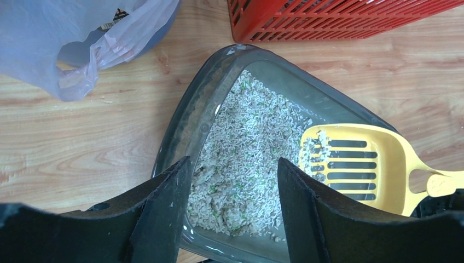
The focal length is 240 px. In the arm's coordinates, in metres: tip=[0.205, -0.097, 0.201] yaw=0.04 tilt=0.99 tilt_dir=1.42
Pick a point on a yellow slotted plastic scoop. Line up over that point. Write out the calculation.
Yellow slotted plastic scoop: at (367, 165)
Where the gripper would land: (194, 155)
Error right in the image ≈ 0.152 m
Error up in the image ≈ -0.006 m
Image right, in the arm's axes = (cos(yaw), sin(yaw)) = (cos(0.04), sin(0.04)) = (0.999, 0.040)
Image up, in the arm's axes = (-sin(yaw), cos(yaw)) = (-0.040, 0.999)
Move = error right · image right + error up · image up = 0.152 · (0.999, 0.040) + (-0.006) · (-0.040, 0.999) = (0.152, 0.000) m
New position = tip + move = (0.205, -0.097) + (0.152, 0.000) = (0.357, -0.097) m
Distance to move = √(0.152² + 0.000²) = 0.152 m
Lined up already (within 0.02 m)? 0.152 ≥ 0.02, so no
